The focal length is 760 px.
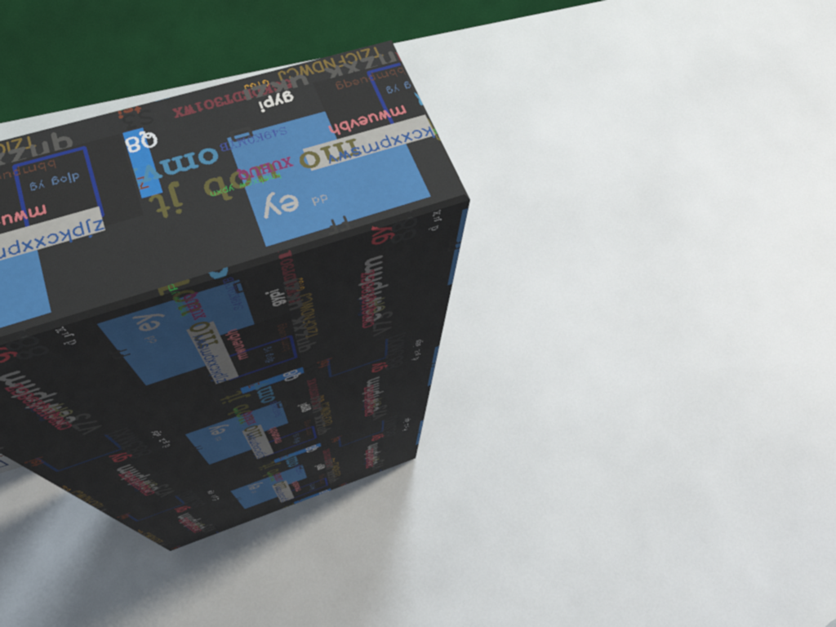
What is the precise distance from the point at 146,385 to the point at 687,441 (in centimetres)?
20.7

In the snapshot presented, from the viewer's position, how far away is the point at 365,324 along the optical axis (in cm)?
14.7

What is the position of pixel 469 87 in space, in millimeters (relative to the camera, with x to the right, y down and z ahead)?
(23, -101, 341)

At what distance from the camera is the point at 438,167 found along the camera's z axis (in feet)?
0.397

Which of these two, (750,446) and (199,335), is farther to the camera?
(750,446)

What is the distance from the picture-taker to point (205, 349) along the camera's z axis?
5.15 inches

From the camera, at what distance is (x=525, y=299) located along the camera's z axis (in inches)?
11.73

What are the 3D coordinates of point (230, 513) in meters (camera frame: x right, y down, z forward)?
(-0.058, 0.062, 0.237)

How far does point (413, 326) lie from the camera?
15.8 cm

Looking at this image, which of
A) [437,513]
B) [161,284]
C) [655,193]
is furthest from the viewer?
[655,193]

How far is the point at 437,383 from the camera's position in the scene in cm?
28.1

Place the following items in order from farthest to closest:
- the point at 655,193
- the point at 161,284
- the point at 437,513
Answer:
the point at 655,193 > the point at 437,513 > the point at 161,284

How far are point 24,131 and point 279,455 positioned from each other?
0.677 ft

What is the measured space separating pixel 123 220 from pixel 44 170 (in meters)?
0.016

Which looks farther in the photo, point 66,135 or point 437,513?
point 437,513

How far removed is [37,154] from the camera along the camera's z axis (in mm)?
118

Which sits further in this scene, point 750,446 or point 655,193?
point 655,193

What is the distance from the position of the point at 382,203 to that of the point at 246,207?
2.1cm

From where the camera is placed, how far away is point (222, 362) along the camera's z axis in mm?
138

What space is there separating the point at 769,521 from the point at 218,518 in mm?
187

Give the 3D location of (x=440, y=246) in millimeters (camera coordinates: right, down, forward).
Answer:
(4, -11, 130)

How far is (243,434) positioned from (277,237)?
0.077 meters

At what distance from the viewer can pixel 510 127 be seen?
1.092 ft
